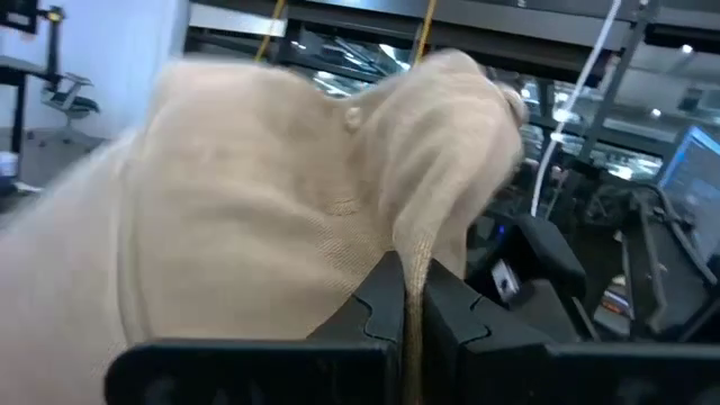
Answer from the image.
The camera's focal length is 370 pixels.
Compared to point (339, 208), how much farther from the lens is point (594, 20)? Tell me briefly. Looks like 8.0 feet.
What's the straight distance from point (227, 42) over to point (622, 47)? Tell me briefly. About 13.2 feet, straight-line.
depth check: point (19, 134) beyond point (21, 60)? yes
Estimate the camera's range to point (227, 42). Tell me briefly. 14.3 feet, roughly.
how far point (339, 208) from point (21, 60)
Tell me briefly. Close to 10.7 feet.
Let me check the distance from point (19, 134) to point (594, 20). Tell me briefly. ~14.2 feet
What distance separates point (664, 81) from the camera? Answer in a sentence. That's 10.0 feet.
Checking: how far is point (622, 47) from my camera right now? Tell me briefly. Looks like 8.6 feet.
